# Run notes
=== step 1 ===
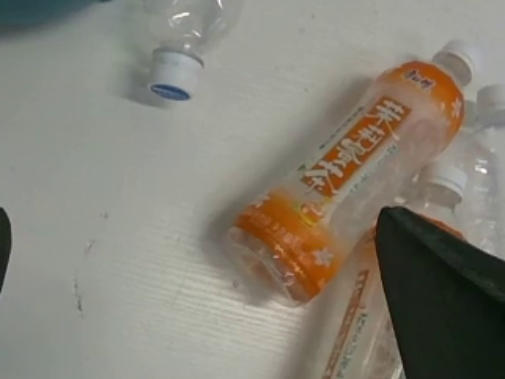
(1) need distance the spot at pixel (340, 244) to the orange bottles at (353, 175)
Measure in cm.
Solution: 4.1 centimetres
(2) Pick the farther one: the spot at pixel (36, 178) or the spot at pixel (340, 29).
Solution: the spot at pixel (340, 29)
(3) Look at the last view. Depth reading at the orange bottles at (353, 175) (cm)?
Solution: 36.4 centimetres
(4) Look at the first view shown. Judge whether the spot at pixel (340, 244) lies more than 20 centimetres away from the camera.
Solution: yep
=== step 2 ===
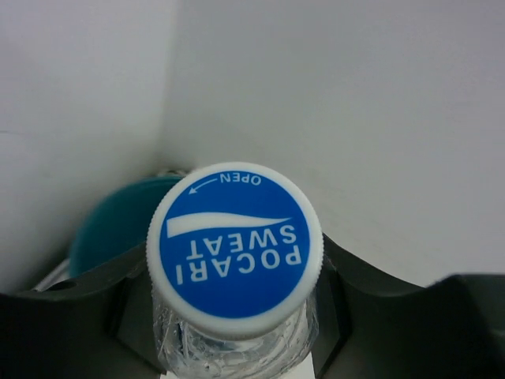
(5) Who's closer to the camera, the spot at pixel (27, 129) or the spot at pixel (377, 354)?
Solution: the spot at pixel (377, 354)
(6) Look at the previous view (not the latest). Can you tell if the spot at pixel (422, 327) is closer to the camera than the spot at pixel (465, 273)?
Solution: nope
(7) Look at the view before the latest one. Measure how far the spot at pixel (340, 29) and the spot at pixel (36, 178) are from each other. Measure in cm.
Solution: 24.0 centimetres
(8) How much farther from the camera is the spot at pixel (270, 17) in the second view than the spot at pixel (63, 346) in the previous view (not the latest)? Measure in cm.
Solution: 15.1 centimetres
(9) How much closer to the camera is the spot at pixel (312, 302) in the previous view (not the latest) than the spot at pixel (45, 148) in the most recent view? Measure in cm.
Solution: 6.8 centimetres
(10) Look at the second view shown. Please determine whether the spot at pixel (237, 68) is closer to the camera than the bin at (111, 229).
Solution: nope
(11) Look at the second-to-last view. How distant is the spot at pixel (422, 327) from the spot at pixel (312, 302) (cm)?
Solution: 28.3 centimetres
